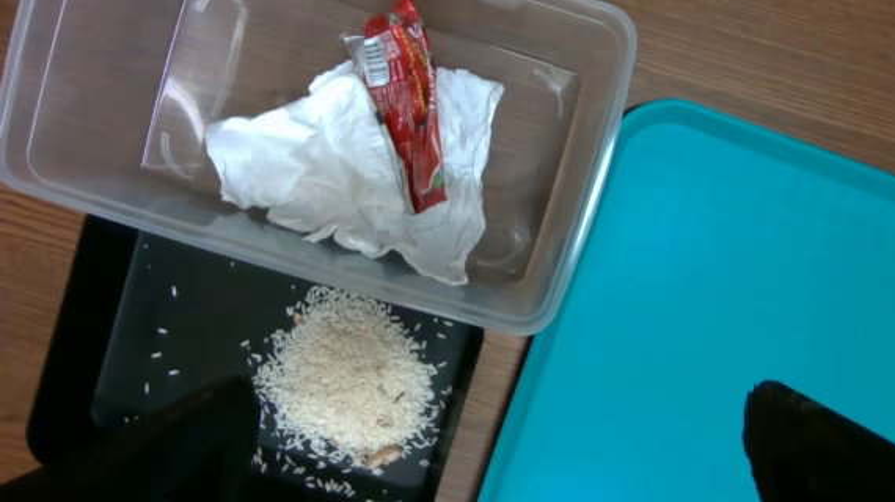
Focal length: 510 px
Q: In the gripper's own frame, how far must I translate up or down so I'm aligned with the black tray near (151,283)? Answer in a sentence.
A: The up/down move of the end effector in its own frame that lines it up with the black tray near (151,283) is 12.9 centimetres down.
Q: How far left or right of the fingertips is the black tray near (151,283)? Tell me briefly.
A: For the black tray near (151,283): 25.6 centimetres to the left.
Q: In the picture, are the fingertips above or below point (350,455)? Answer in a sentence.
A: In the picture, the fingertips are above point (350,455).
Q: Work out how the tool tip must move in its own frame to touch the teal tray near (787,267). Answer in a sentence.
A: The fingertips will meet the teal tray near (787,267) after a gripper-frame move of 20.8 centimetres to the right, 12.3 centimetres down and 25.1 centimetres forward.
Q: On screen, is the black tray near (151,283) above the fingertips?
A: Yes.
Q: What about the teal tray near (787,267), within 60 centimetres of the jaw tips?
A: Yes.
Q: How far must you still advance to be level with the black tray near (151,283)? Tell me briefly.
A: 23.7 centimetres or so.
